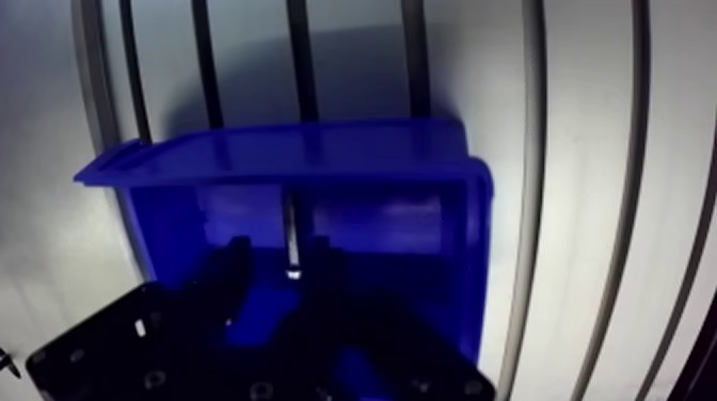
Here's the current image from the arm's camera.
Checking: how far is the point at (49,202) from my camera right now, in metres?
0.232 m
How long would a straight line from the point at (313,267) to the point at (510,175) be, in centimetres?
9.3 cm
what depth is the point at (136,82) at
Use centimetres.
19.6 cm
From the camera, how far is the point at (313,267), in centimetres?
14.7 cm
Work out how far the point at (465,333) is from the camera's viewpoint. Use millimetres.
121 mm
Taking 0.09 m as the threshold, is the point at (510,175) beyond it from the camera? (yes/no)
yes
